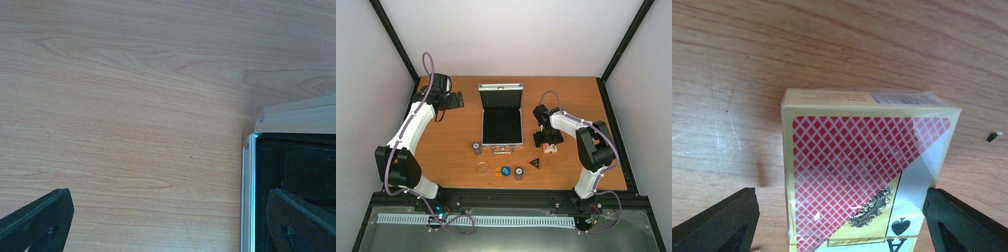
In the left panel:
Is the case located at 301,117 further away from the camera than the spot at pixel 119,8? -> Nope
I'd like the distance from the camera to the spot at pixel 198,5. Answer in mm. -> Roughly 343 millimetres from the viewpoint.
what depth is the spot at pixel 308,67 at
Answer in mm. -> Maybe 346 millimetres.
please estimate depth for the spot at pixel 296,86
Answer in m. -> The camera is 0.336 metres from the spot at pixel 296,86.
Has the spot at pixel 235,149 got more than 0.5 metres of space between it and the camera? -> Nope
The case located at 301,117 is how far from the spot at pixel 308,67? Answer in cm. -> ~20.4 centimetres
